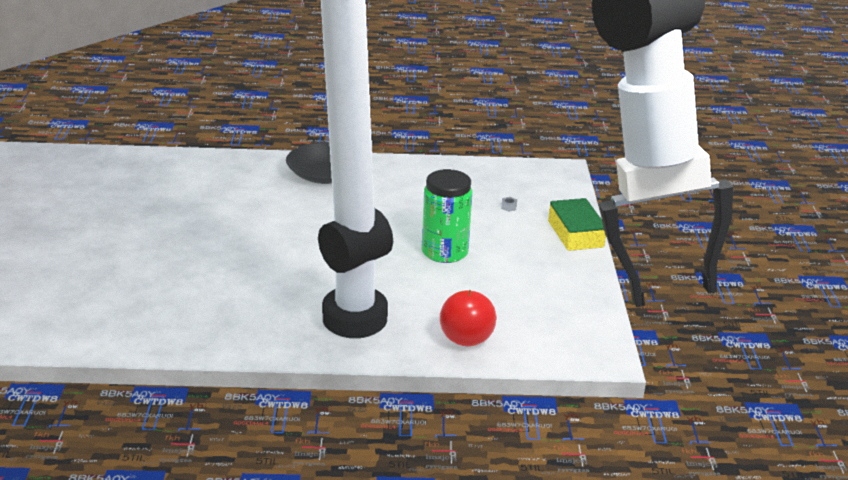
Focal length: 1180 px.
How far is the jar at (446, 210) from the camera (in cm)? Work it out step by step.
Physical size ≈ 14.3 cm
Edge pixels: (443, 262), (449, 169)
Apparent size = √((449 - 443)² + (262 - 169)²) = 93 px
Distance = focal length · physical size / apparent size = 1180 · 14.3 / 93 = 181.4 cm
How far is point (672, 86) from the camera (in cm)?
107.9
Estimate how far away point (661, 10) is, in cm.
104.2
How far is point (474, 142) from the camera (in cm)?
401.8
